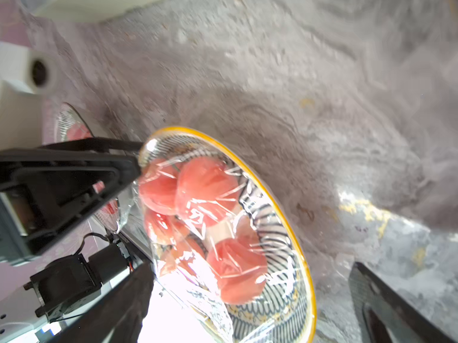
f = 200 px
the plastic wrap seen at (x=230, y=262) ahead of fingertips along the gripper's axis (centimetres) ... 3.2
sideways alignment to the marble (centimetres; count right as positive) ... +5.9
Fingers up or down in cam image for the marble ... up
the plastic wrap seen at (x=230, y=262) left/right of gripper ... left
